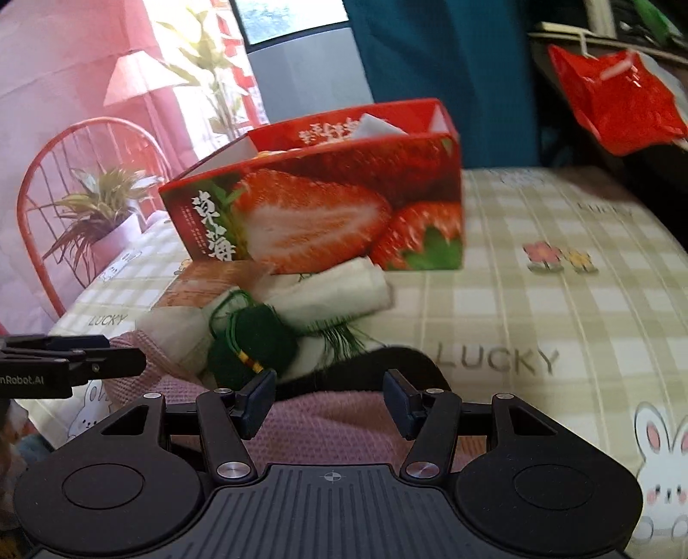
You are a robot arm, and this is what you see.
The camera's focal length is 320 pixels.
Compute the depth of the point at column 515, row 314 in camera coordinates.
(a) 11.3 cm
(b) 5.7 cm
(c) 22.3 cm
c
Which is farther away in this picture, the point at column 152, row 97 or the point at column 304, row 238?
(a) the point at column 304, row 238
(b) the point at column 152, row 97
b
The point at column 100, row 160 — depth?
(a) 28.2 cm
(b) 16.0 cm
(c) 49.8 cm
(d) 9.1 cm
c
Need depth of the point at column 382, row 326 from the camera.
(a) 108.3 cm
(b) 25.5 cm
(c) 66.8 cm
(d) 41.3 cm
b
Estimate the distance between the camera and the point at column 311, row 52.
(a) 153.1 cm
(b) 332.1 cm
a
What is the Euclidean distance between the point at column 304, row 238 and the point at column 152, row 97?
(a) 122.9 cm
(b) 65.5 cm
(c) 230.4 cm
(d) 432.1 cm
b
How far is the point at column 492, row 51 from me, looking through this camera?
(a) 169.0 cm
(b) 97.2 cm
(c) 32.1 cm
(d) 55.9 cm
c
